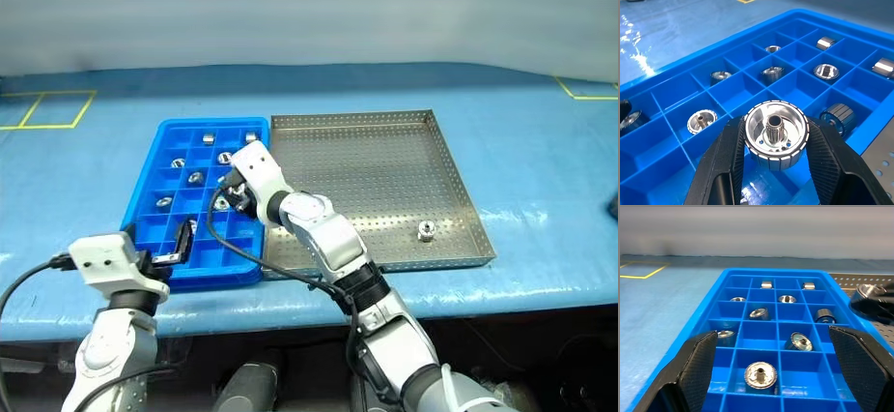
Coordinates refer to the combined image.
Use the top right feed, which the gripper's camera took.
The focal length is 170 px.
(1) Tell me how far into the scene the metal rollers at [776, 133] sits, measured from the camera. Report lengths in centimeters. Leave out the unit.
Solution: 8.5
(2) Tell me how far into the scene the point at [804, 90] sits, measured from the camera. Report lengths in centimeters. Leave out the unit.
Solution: 23.6
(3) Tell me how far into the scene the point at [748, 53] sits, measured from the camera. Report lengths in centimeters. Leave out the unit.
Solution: 28.0
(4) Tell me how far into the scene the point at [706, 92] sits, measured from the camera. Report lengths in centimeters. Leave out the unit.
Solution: 20.9
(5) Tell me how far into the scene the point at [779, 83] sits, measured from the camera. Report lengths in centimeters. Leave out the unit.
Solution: 21.6
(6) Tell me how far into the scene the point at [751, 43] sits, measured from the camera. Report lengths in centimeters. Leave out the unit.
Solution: 27.6
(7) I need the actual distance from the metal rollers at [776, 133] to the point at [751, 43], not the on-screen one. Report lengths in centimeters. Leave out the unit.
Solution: 22.3
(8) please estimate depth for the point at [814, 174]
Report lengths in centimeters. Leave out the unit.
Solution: 7.8
